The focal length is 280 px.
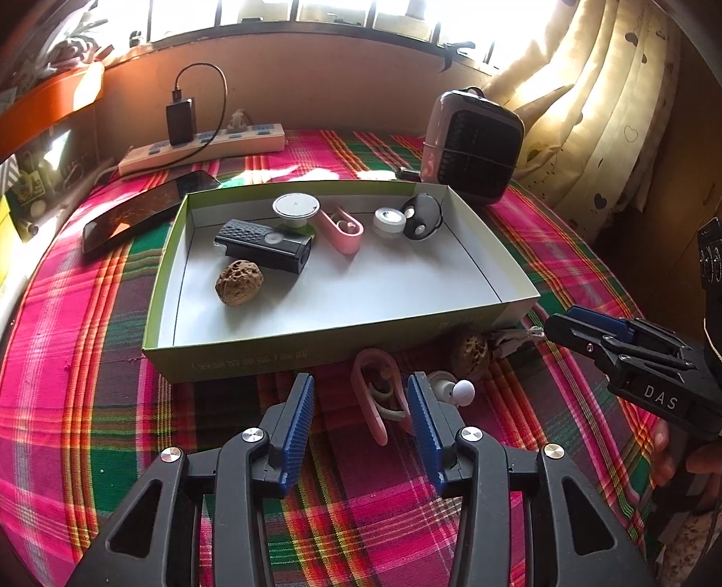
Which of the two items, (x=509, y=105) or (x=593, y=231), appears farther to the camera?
(x=593, y=231)

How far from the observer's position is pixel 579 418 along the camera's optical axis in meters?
0.147

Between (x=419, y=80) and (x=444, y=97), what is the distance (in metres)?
0.289

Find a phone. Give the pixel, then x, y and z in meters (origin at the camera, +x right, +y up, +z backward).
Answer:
(144, 212), at (-0.208, 0.082, -0.207)

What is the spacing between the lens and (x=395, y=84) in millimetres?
442

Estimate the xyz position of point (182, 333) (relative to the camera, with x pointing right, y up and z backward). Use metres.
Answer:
(-0.107, -0.022, -0.144)

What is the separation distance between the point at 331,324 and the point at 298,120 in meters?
0.462

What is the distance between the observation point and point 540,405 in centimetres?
15.3

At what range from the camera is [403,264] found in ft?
0.718

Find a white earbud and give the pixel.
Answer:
[455,389]

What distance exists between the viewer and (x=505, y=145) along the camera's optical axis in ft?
0.864

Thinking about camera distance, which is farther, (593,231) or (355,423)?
(593,231)

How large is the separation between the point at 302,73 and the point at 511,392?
0.556 m

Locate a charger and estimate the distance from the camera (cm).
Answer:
(202,149), 30.4 cm

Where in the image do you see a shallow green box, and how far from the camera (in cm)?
[314,352], 13.7 cm

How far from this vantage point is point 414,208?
240 mm

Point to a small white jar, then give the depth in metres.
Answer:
(389, 222), 0.221 metres

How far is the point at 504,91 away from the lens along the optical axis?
412mm

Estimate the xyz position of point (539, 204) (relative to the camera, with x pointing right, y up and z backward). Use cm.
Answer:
(31.5, 16.2, -41.4)

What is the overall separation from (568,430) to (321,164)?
378 mm

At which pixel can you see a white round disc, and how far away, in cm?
(296, 208), 19.2 cm

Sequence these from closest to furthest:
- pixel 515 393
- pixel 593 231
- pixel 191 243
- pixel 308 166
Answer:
pixel 515 393 → pixel 191 243 → pixel 308 166 → pixel 593 231

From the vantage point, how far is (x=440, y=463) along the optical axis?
68mm
